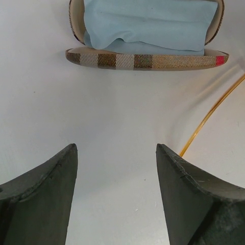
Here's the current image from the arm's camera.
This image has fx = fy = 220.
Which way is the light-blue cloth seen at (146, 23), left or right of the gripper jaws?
right
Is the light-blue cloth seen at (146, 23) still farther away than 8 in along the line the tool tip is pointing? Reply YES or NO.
NO
